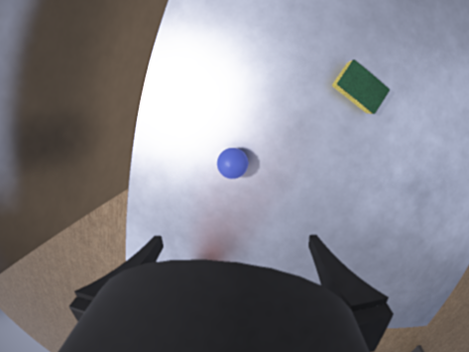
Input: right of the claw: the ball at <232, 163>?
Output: No.
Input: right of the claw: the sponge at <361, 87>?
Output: Yes.
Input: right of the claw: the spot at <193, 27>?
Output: No.
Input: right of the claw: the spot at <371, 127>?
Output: Yes.
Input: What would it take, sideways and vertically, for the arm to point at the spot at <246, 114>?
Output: 0 millimeters right, then 41 millimeters up.
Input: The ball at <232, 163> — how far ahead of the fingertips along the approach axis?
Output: Approximately 292 millimeters.
